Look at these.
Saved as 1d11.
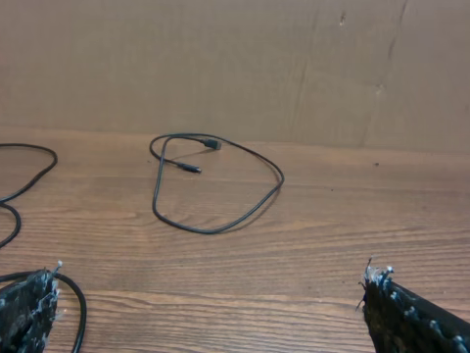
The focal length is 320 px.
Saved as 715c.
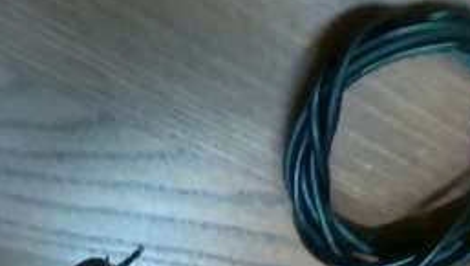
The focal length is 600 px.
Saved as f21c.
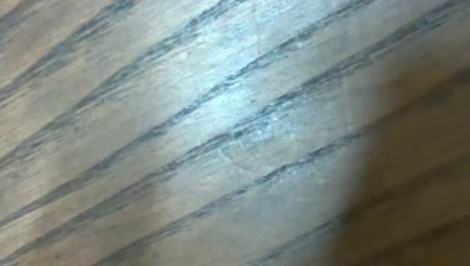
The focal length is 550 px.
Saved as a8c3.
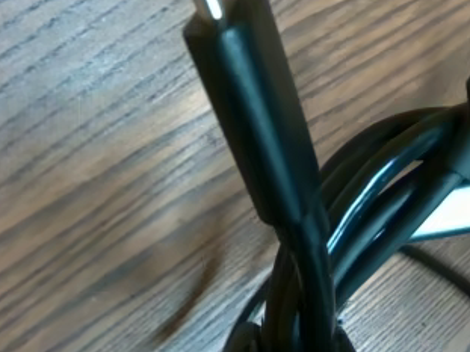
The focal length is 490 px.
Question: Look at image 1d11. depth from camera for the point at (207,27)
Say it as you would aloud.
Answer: fifty-four centimetres

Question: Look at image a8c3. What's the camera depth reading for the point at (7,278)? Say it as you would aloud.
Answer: seventeen centimetres

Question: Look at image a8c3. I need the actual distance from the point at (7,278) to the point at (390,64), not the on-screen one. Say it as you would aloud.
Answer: seventeen centimetres

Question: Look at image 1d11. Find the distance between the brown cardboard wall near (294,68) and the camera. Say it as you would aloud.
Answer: fifty-eight centimetres

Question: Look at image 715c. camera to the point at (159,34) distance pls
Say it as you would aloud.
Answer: twenty-three centimetres

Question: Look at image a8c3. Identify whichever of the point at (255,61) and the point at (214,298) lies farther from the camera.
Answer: the point at (214,298)

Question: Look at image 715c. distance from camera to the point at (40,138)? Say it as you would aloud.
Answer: twenty-five centimetres

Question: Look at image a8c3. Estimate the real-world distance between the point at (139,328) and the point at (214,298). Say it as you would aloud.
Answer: three centimetres

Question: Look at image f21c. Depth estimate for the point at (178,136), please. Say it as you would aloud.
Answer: ten centimetres

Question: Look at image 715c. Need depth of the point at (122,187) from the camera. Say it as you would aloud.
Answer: twenty-six centimetres

